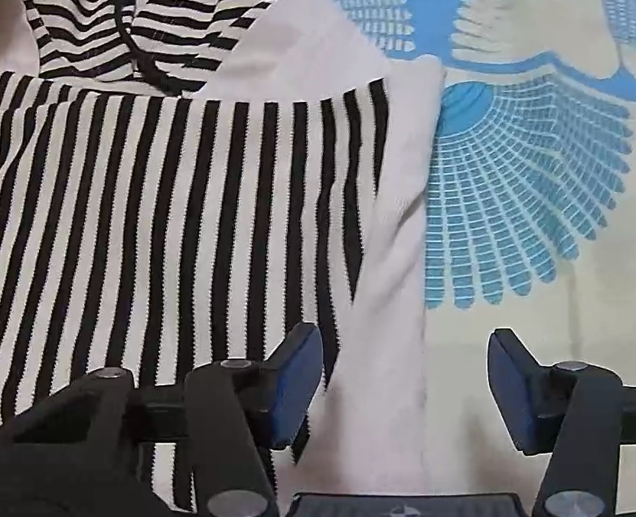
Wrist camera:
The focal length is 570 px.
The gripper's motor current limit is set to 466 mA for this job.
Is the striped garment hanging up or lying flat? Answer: It is lying flat on the patterned cloth.
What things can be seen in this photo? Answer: A black-and-white striped garment, a patterned blue and cream cloth, and black gripper fingers.
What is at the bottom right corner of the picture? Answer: A black gripper finger with a dark blue pad is there.
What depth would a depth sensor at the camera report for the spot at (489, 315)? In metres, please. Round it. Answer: 0.25 meters
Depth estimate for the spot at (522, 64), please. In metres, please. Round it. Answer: 0.32 meters
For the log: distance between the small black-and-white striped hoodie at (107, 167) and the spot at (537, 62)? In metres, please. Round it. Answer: 0.26 meters
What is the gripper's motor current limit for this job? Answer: 466 mA
